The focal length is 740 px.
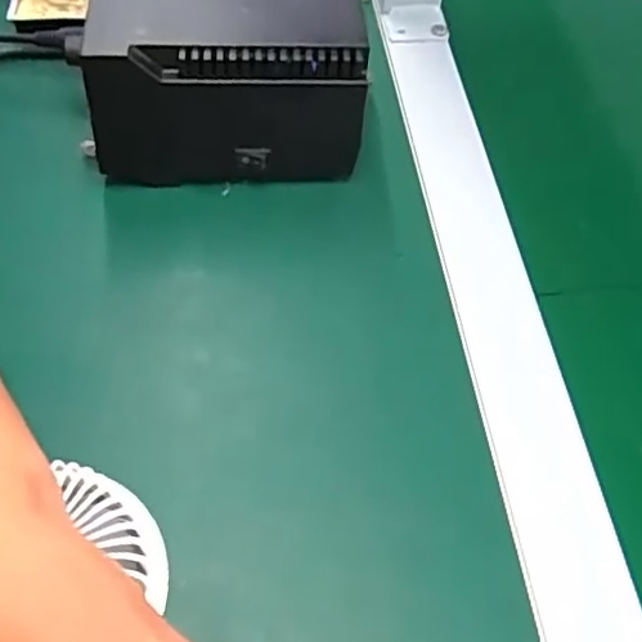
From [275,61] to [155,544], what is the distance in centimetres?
22.9

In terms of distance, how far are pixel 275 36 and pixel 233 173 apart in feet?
0.27

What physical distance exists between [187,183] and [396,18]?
196 mm

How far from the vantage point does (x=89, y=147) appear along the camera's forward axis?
414mm

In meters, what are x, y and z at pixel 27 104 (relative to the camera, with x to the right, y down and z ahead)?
(-0.186, -0.137, 0.439)

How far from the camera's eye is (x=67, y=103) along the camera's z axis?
44.5 centimetres

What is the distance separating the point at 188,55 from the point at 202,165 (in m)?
0.07

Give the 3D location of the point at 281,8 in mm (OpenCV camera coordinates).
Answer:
(-21, -159, 365)

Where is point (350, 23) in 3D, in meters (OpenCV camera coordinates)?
(0.013, -0.142, 0.348)

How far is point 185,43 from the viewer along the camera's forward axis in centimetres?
34.1

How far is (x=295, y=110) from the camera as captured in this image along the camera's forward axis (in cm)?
37.1

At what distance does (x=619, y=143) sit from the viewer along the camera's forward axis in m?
0.62

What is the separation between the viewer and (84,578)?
0.719ft

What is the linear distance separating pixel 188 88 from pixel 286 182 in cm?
8.3

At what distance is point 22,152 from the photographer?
0.43 metres

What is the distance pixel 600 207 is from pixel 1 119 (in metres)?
0.51

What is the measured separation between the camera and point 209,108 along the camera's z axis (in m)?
0.36

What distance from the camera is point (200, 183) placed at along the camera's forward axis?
0.41 metres
